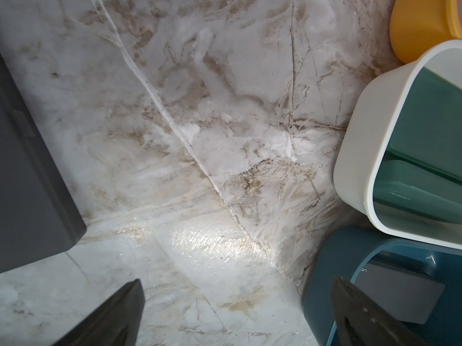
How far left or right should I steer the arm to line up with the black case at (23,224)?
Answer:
In the left-right direction, the black case at (23,224) is displaced from the claw by 16.4 cm left.
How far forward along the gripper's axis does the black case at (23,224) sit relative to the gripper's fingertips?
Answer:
In the gripper's forward direction, the gap from the tips to the black case at (23,224) measures 5.7 cm.
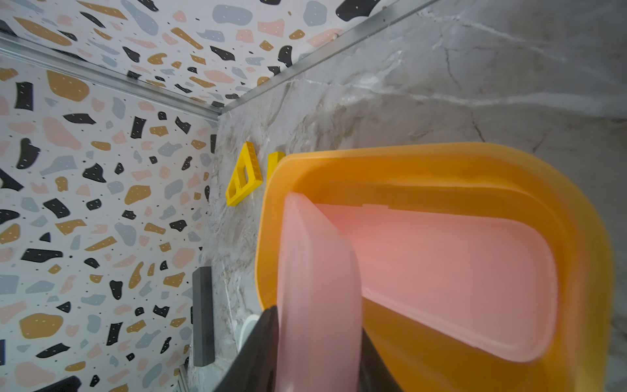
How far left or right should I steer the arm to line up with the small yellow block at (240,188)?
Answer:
In the left-right direction, the small yellow block at (240,188) is displaced from the claw by 13.7 cm left.
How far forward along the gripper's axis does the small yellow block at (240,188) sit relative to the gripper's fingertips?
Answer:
In the gripper's forward direction, the gap from the tips to the small yellow block at (240,188) measures 32.6 cm.
